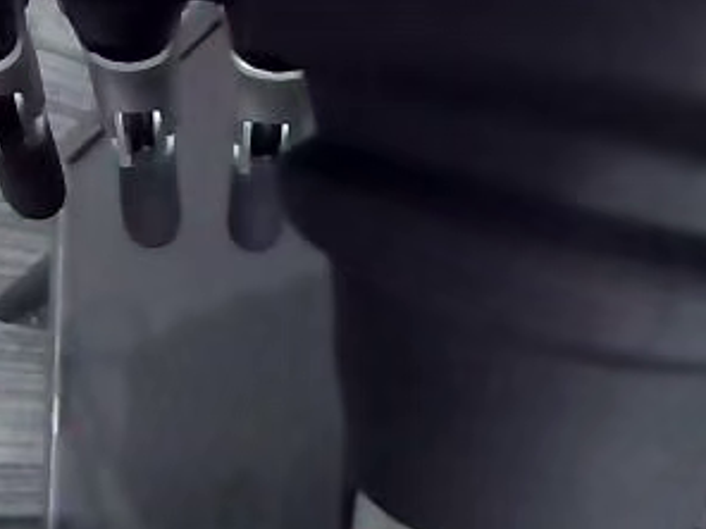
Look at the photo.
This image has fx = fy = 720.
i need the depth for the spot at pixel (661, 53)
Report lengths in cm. 5.4cm
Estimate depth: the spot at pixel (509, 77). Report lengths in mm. 58mm
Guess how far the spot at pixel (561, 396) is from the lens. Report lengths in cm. 6.5cm
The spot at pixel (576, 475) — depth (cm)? 6.9cm
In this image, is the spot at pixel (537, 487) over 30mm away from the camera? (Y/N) Y
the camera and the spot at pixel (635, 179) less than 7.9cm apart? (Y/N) Y
